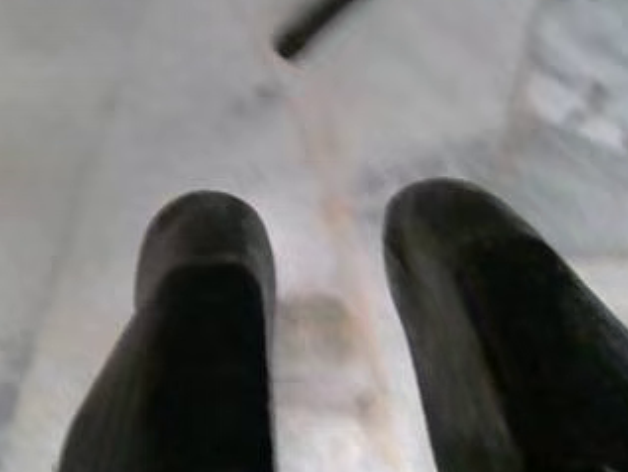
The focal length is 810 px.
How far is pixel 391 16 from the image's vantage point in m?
0.669

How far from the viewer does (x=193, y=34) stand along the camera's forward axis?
65.3cm

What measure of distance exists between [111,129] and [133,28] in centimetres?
8.7

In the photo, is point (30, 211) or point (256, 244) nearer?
point (256, 244)

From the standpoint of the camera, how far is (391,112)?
26.26 inches

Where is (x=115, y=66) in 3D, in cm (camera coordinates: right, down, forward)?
(-16.6, -14.2, 64.7)

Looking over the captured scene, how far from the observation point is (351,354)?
0.660 meters

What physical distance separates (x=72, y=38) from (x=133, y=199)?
5.72 inches

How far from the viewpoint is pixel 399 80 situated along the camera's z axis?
0.668 m

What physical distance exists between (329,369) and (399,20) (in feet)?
0.973

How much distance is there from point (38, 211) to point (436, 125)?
33.9 cm

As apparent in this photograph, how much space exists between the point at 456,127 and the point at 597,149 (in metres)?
0.120

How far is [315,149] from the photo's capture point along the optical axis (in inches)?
26.00

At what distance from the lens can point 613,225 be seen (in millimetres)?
684

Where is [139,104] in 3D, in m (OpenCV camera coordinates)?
(-0.146, -0.110, 0.648)

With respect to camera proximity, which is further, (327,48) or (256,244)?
(327,48)

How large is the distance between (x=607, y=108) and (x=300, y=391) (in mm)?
350

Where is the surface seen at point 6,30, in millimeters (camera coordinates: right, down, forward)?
(-258, -172, 640)

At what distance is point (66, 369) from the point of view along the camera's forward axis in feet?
2.078

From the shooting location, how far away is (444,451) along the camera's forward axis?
0.079 metres

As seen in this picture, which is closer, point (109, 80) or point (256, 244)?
point (256, 244)
